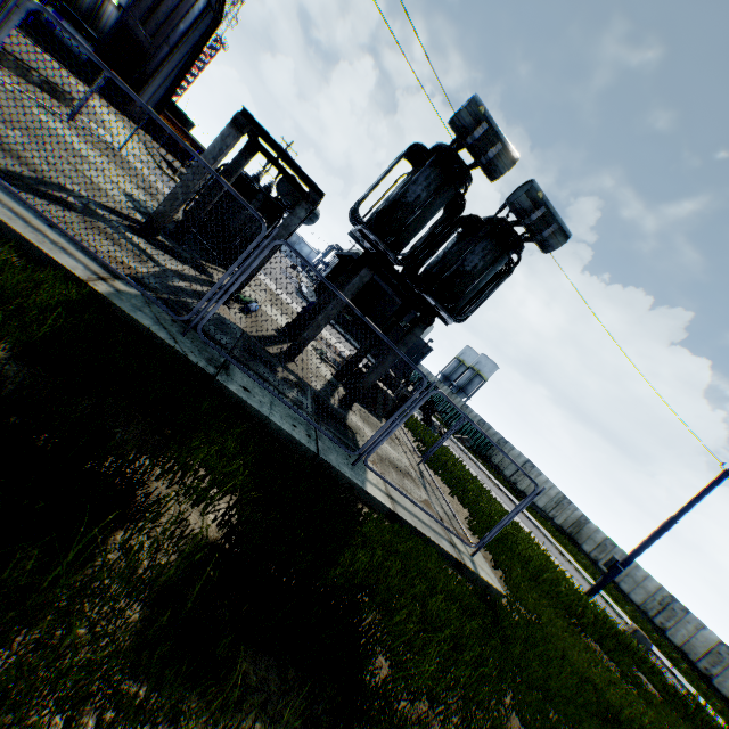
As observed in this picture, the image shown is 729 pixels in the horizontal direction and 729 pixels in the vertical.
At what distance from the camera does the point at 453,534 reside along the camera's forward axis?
309 inches

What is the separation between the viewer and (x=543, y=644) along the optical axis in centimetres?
691

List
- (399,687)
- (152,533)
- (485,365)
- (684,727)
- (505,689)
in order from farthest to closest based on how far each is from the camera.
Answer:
(485,365) → (684,727) → (505,689) → (399,687) → (152,533)

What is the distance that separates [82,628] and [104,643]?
15 centimetres

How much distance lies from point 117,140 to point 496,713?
26177mm

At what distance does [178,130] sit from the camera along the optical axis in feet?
133

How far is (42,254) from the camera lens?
4559 millimetres

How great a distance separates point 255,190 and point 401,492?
1099 cm

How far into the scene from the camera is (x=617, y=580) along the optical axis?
3550 centimetres

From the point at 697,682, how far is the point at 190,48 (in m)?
58.7

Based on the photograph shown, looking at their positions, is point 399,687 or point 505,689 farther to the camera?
point 505,689

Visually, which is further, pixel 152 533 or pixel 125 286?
pixel 125 286

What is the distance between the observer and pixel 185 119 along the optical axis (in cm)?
6200

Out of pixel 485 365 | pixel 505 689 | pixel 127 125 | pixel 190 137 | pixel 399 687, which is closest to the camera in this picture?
pixel 399 687

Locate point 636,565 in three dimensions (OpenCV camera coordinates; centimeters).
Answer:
(2625, 1943, 3522)

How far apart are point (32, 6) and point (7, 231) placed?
8.69ft

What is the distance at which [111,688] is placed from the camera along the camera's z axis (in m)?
1.90

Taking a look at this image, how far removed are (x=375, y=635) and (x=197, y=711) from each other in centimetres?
216

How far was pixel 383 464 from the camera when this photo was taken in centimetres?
858

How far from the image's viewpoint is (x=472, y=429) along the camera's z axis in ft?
133

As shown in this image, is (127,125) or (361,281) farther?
(127,125)

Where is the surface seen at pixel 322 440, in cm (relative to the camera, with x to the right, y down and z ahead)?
(-77, 140, 676)

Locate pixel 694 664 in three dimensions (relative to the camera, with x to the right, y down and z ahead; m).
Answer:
(25.76, 23.44, 28.47)
